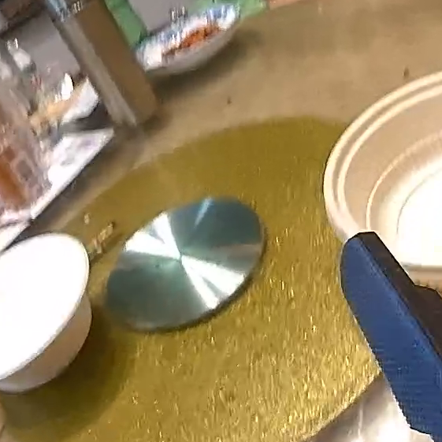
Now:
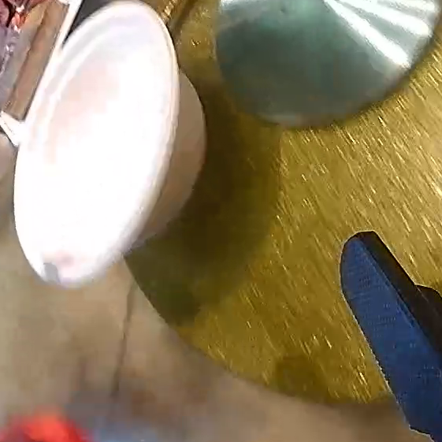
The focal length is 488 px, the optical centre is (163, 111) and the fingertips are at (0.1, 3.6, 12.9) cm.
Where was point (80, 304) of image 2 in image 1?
out of view
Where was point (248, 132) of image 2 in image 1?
[116, 334]
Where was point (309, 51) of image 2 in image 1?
[166, 291]
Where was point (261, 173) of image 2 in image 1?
[122, 358]
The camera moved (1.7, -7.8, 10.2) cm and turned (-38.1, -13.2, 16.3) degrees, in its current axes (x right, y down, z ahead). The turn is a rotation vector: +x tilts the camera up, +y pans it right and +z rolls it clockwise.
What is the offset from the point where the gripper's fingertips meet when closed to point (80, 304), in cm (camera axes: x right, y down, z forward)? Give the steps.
Same point in image 1: out of view, so can't triangulate
Depth: about 30.4 cm
Right of the camera: about -5.5 cm
Down from the camera: about 12.8 cm
From the fingertips = (right, down, depth) - fingertips = (-5.5, 12.8, 30.4) - (0.1, 3.6, 12.9) = (-5.6, 9.2, 17.5) cm
Between the fingers? no
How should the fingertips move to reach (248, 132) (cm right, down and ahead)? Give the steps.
Same point in image 1: (116, 334)
Lens distortion: too large to triangulate
Depth: about 21.1 cm
Right of the camera = (x - centre x) * depth / focal length = (248 - 163) * 21.1 / 488 = 3.7 cm
Down from the camera = (y - centre y) * depth / focal length = (132 - 111) * 21.1 / 488 = 0.9 cm
From the fingertips = (right, down, depth) - fingertips = (3.7, 0.9, 21.1) - (0.1, 3.6, 12.9) = (3.6, -2.7, 8.2) cm
Between the fingers? no
